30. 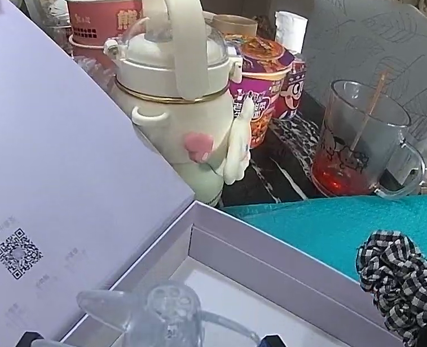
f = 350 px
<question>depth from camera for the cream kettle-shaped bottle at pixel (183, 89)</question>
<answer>20.8 cm</answer>
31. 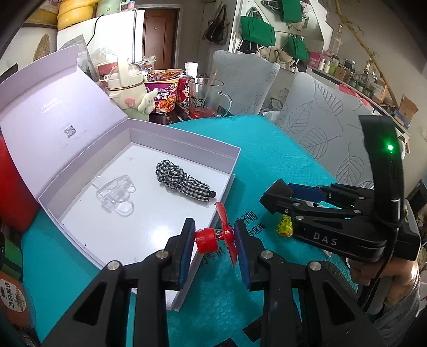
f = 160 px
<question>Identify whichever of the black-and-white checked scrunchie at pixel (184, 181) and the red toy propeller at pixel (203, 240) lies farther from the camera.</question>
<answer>The black-and-white checked scrunchie</answer>
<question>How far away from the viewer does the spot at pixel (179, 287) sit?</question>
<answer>6.5 cm</answer>
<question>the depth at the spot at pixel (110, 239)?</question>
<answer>16.8 cm</answer>
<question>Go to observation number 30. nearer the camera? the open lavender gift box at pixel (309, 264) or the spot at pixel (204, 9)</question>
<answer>The open lavender gift box at pixel (309, 264)</answer>
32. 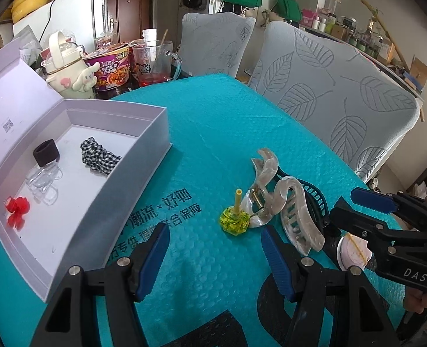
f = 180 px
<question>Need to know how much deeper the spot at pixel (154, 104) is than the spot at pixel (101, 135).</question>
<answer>5.3 cm</answer>
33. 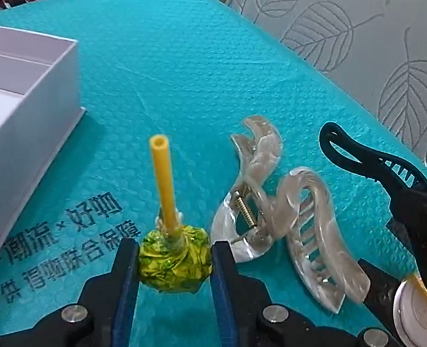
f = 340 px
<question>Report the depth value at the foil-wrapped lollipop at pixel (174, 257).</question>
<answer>10.5 cm</answer>
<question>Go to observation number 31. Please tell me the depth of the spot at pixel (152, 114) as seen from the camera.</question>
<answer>42.3 cm</answer>
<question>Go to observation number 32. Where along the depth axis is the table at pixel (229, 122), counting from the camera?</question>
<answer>26.6 cm</answer>
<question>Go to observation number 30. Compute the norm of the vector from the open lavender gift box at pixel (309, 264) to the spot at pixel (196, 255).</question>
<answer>8.5 cm</answer>
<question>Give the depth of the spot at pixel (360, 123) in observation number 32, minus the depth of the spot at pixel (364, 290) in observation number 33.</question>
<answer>14.0 cm</answer>
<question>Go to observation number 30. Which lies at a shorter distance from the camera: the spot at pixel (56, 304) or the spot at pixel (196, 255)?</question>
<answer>The spot at pixel (56, 304)</answer>
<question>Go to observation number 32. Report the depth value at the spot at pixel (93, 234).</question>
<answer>11.0 cm</answer>
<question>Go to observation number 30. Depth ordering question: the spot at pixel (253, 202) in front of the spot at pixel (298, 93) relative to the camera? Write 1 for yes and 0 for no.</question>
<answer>1</answer>
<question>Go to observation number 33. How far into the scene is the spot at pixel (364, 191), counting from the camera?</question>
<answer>23.0 cm</answer>
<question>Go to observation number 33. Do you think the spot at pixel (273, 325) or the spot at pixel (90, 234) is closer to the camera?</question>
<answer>The spot at pixel (273, 325)</answer>
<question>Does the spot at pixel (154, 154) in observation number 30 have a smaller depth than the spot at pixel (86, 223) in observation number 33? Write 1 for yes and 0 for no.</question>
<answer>0</answer>
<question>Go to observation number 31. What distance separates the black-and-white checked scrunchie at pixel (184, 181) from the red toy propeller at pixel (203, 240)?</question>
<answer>11.5 cm</answer>
